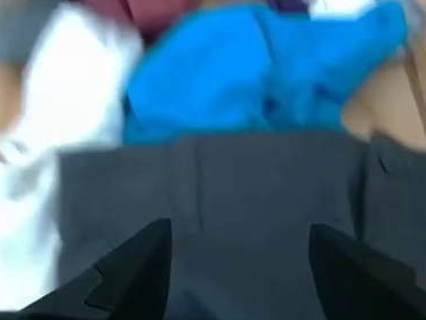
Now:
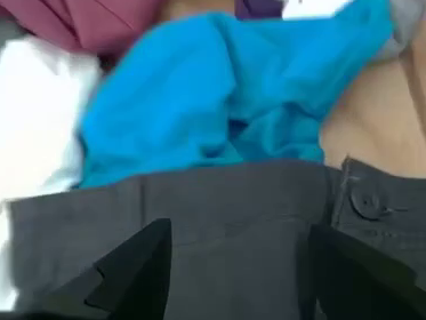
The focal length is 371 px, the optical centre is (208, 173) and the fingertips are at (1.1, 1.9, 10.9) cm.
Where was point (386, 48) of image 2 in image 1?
[397, 51]
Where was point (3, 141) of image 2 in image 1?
[50, 96]
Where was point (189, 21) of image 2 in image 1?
[231, 12]
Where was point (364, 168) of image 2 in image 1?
[390, 143]
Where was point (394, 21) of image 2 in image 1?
[405, 28]
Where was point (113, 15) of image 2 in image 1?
out of view
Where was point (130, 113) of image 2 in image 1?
[174, 83]
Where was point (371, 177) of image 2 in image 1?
[395, 151]
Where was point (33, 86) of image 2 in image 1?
[82, 51]
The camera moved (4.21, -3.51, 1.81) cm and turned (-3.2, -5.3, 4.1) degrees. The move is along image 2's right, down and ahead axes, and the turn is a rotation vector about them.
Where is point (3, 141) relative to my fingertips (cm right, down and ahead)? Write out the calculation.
In image 1: (50, 96)
Lens distortion: small
Without the rotation = (50, 96) rotated by (3.2, 5.3, -4.1) degrees = (82, 87)
Parallax in x = 82 − 3 = 79 px
Pixels from centre = 82 − 208 = -126 px
Depth = (focal length × move right − pixels from centre × move ahead) ÷ parallax = (371 × 4.21 − (-126) × 1.81) ÷ 79 = (1561.91 − (-228.06)) ÷ 79 = 1789.97 ÷ 79 = 22.7 cm
Right of the camera = (x − centre x) × depth ÷ focal length = (3 − 208) × 22.7 ÷ 371 = -12.5 cm
Down from the camera = (y − centre y) × depth ÷ focal length = (141 − 173) × 22.7 ÷ 371 = -2.0 cm
Offset = (right, down, depth) − fingertips = (-12.5, -2.0, 22.7) − (1.1, 1.9, 10.9) = (-13.6, -3.9, 11.8) cm
If I closed now, would that point be between the fingertips? no
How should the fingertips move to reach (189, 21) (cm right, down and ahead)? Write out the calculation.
In image 1: (231, 12)
Lens distortion: small
Without the rotation = (231, 12) rotated by (3.2, 5.3, -4.1) degrees = (254, -17)
Parallax in x = 254 − 189 = 65 px
Pixels from centre = 254 − 208 = 46 px
Depth = (focal length × move right − pixels from centre × move ahead) ÷ parallax = (371 × 4.21 − 46 × 1.81) ÷ 65 = (1561.91 − 83.26) ÷ 65 = 1478.65 ÷ 65 = 22.7 cm
Right of the camera = (x − centre x) × depth ÷ focal length = (189 − 208) × 22.7 ÷ 371 = -1.2 cm
Down from the camera = (y − centre y) × depth ÷ focal length = (21 − 173) × 22.7 ÷ 371 = -9.3 cm
Offset = (right, down, depth) − fingertips = (-1.2, -9.3, 22.7) − (1.1, 1.9, 10.9) = (-2.3, -11.2, 11.8) cm
If I closed now, would that point be between the fingertips? no
